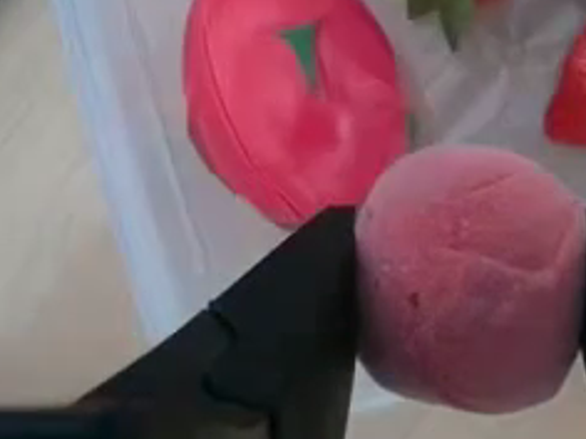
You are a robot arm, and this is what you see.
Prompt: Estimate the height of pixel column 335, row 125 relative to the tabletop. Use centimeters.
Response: Around 4.3 cm.

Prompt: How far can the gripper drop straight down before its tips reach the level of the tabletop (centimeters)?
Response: Around 8.9 cm.

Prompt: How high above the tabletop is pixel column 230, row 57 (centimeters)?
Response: Around 4.7 cm.

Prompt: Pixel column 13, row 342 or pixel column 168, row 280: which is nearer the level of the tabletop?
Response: Pixel column 13, row 342.

